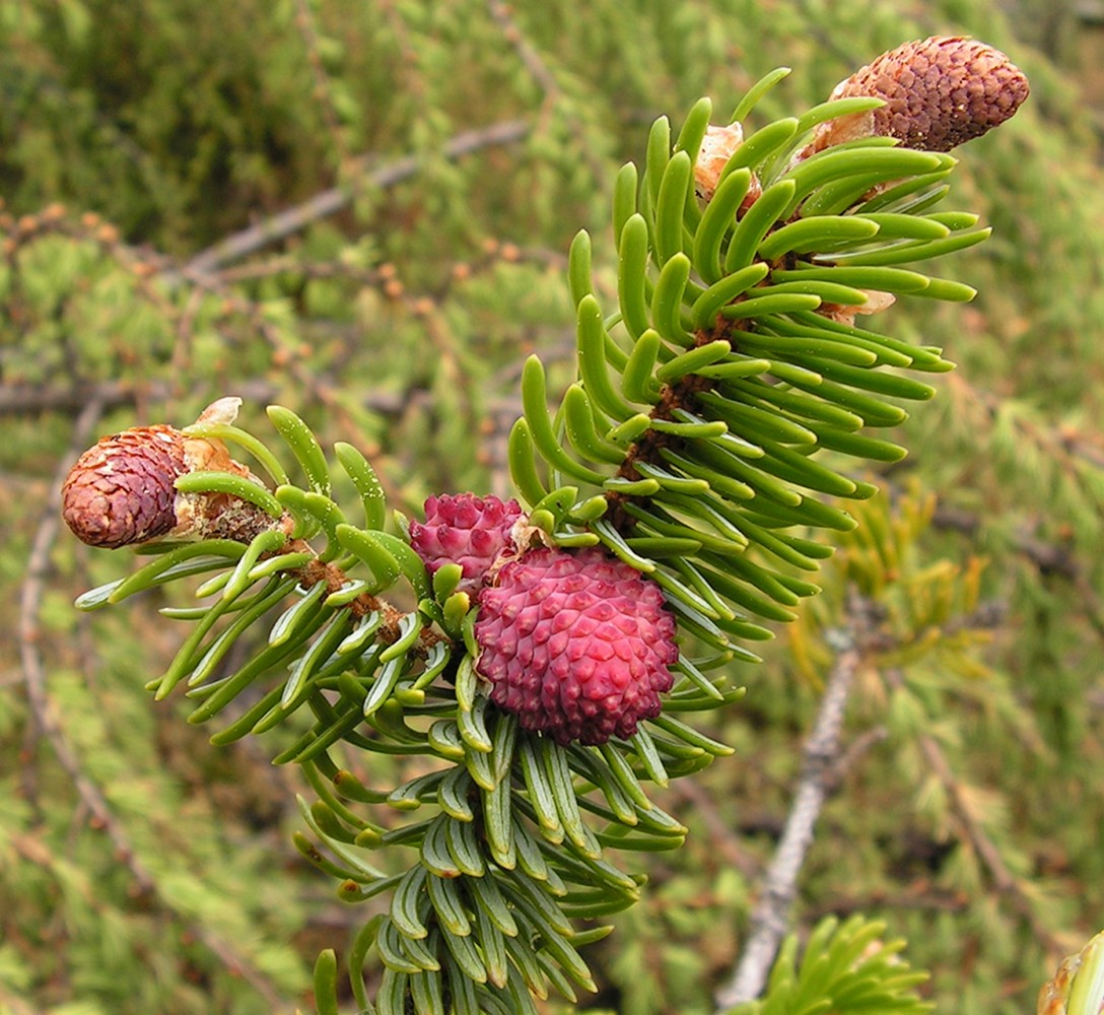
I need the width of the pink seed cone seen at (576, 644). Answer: Best guess: 17 mm.
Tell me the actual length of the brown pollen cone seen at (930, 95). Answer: It's about 18 mm long.
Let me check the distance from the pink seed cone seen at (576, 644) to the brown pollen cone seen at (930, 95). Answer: I'd say 56 mm.
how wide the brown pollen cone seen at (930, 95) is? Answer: Around 10 mm, I'd say.
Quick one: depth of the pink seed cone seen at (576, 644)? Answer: Roughly 131 mm from the viewpoint.
